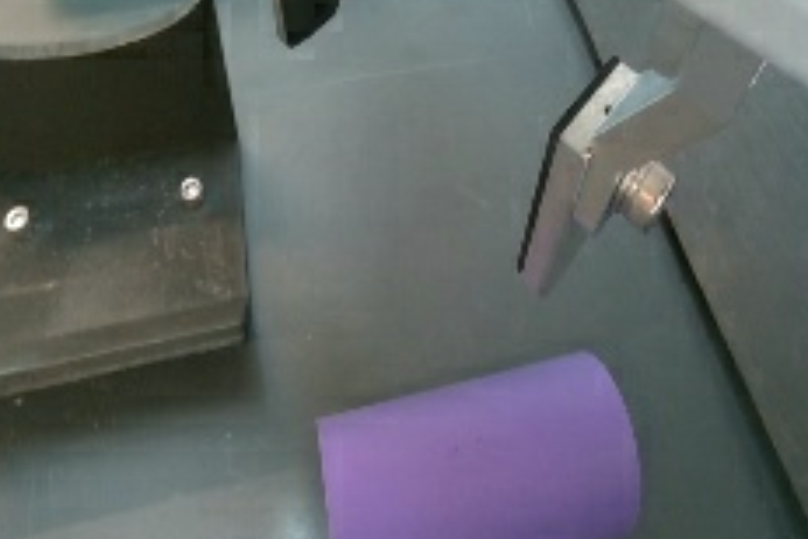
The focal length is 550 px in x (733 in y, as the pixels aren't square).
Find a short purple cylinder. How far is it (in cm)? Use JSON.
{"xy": [445, 491], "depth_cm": 16.4}
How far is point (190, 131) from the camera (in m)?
0.263
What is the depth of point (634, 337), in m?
0.246
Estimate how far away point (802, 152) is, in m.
0.231
